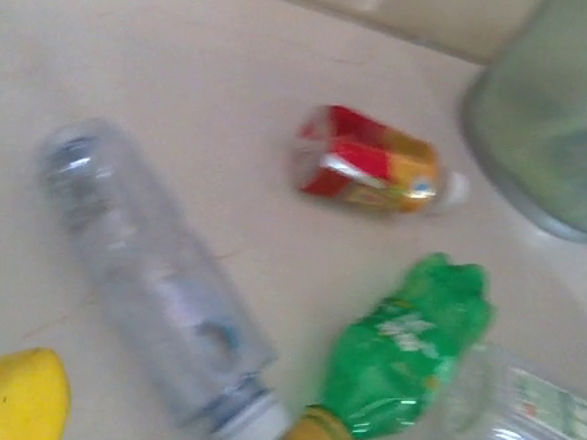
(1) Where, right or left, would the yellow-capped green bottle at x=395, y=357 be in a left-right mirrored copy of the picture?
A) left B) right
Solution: A
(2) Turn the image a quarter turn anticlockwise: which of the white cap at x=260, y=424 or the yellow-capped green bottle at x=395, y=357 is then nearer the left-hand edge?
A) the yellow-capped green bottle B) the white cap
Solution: A
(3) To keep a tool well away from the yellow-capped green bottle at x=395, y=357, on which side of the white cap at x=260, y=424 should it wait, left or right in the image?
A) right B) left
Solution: B
